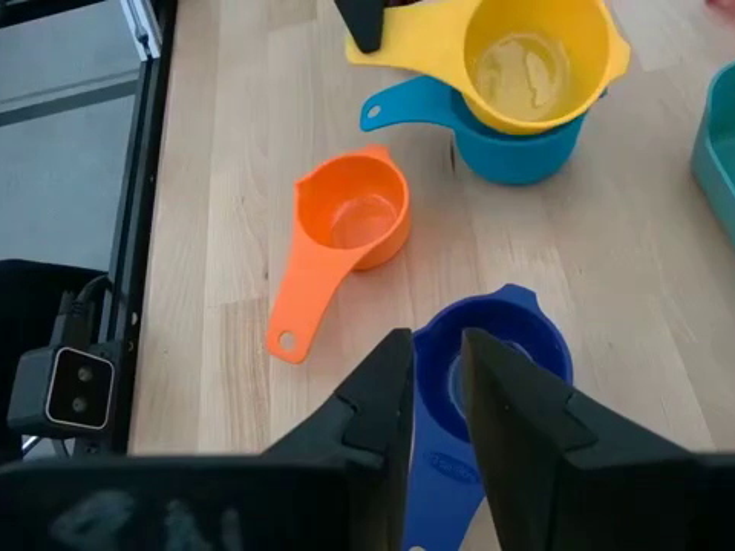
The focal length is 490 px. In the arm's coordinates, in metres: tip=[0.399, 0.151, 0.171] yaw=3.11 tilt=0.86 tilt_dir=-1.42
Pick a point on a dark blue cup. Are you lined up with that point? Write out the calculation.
Dark blue cup: pixel (550, 346)
Where the gripper would land if lowered vertically: (477, 454)
Offset right in the picture ≈ 0.039 m
Offset up in the picture ≈ 0.043 m
Picture right, in the arm's axes = (cos(yaw), sin(yaw)) = (cos(3.11), sin(3.11)) = (-1.000, 0.032)
Picture up, in the arm's axes = (-sin(yaw), cos(yaw)) = (-0.032, -1.000)
Move = offset right × picture right + offset up × picture up = 0.039 × (-1.000, 0.032) + 0.043 × (-0.032, -1.000) = (-0.040, -0.042) m
Goal = tip + move = (0.399, 0.151) + (-0.040, -0.042) = (0.359, 0.109) m
Distance to move = √((-0.040)² + (-0.042)²) = 0.058 m
Lined up (within 0.02 m)? 0.058 ≥ 0.02, so no
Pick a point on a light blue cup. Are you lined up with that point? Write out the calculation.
Light blue cup: pixel (513, 146)
Where the gripper would land if lowered vertically: (477, 454)
Offset right in the picture ≈ 0.033 m
Offset up in the picture ≈ 0.158 m
Picture right, in the arm's axes = (cos(yaw), sin(yaw)) = (cos(3.11), sin(3.11)) = (-1.000, 0.032)
Picture up, in the arm's axes = (-sin(yaw), cos(yaw)) = (-0.032, -1.000)
Move = offset right × picture right + offset up × picture up = 0.033 × (-1.000, 0.032) + 0.158 × (-0.032, -1.000) = (-0.038, -0.157) m
Goal = tip + move = (0.399, 0.151) + (-0.038, -0.157) = (0.361, -0.006) m
Distance to move = √((-0.038)² + (-0.157)²) = 0.162 m
Lined up (within 0.02 m)? 0.162 ≥ 0.02, so no
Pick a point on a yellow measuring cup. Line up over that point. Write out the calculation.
Yellow measuring cup: pixel (536, 61)
Where the gripper would land if lowered vertically: (477, 454)
Offset right in the picture ≈ 0.048 m
Offset up in the picture ≈ 0.185 m
Picture right, in the arm's axes = (cos(yaw), sin(yaw)) = (cos(3.11), sin(3.11)) = (-1.000, 0.032)
Picture up, in the arm's axes = (-sin(yaw), cos(yaw)) = (-0.032, -1.000)
Move = offset right × picture right + offset up × picture up = 0.048 × (-1.000, 0.032) + 0.185 × (-0.032, -1.000) = (-0.054, -0.183) m
Goal = tip + move = (0.399, 0.151) + (-0.054, -0.183) = (0.345, -0.032) m
Distance to move = √((-0.054)² + (-0.183)²) = 0.191 m
Lined up before moving (within 0.02 m)? 0.191 ≥ 0.02, so no
